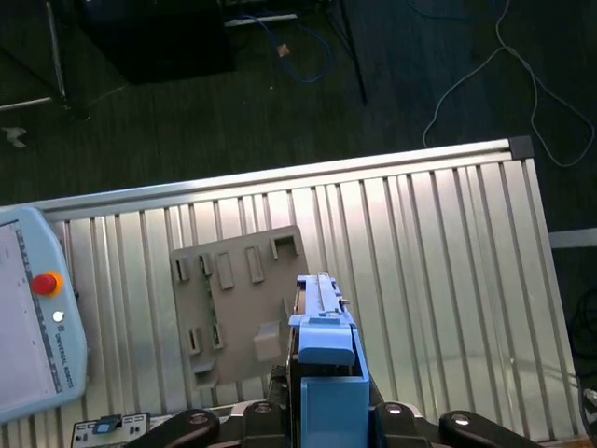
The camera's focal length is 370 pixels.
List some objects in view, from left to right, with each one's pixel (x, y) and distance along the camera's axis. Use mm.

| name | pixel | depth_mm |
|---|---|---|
| black box | [147, 41] | 1209 |
| gray plastic tray | [234, 298] | 570 |
| blue cable | [272, 37] | 1497 |

